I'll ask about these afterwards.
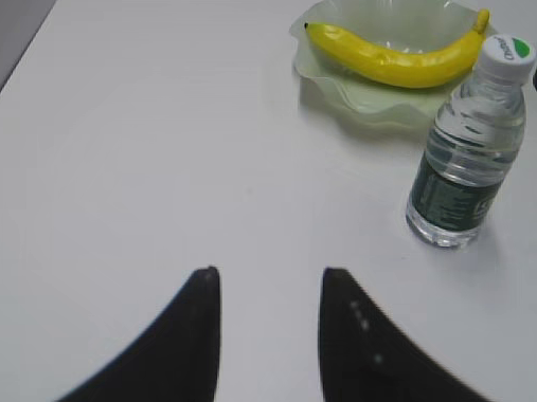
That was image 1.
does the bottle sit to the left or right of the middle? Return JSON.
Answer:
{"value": "right"}
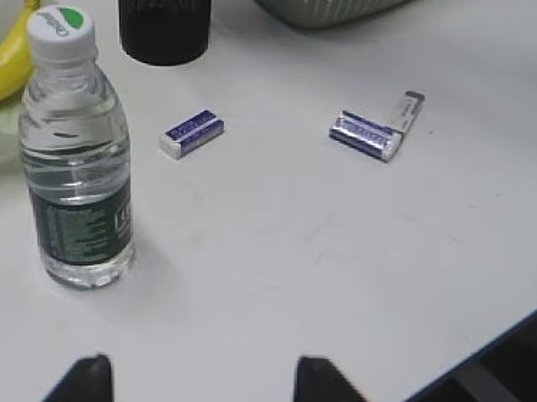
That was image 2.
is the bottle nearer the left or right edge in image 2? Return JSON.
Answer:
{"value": "left"}
